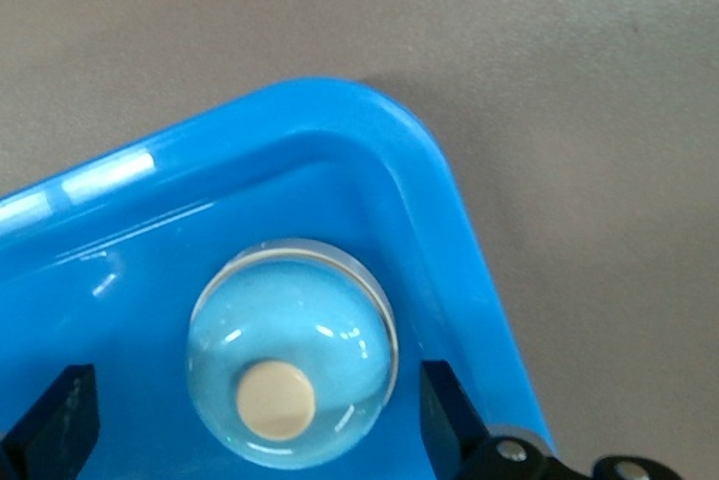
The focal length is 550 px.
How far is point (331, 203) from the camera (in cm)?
17.1
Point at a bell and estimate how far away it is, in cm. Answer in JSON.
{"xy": [291, 371], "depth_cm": 13.8}
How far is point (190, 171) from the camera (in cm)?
14.6
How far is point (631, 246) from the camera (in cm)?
16.4
